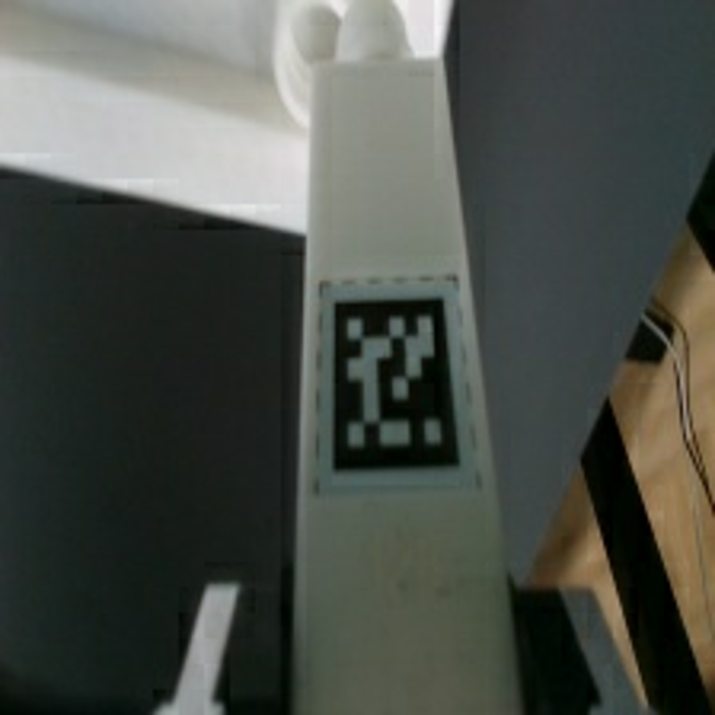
Can you see whether the spot at pixel column 671, row 145 or the spot at pixel column 521, row 429 is farther from the camera?

The spot at pixel column 521, row 429

How far is the spot at pixel column 71, row 502 from me, looking through this camera?

31.9 cm

Estimate the camera's range to the spot at pixel column 129, row 643.

38.7 cm

Find the depth of the spot at pixel column 496, row 46.

22.3 cm

dist the spot at pixel column 71, row 502 to the spot at pixel column 671, row 145?

36.1 cm

Distance from the spot at pixel column 496, row 46 to the spot at pixel column 119, row 122?

15.8 cm

Can you tell how far the spot at pixel column 39, row 135 is from the camera?

19.7 cm

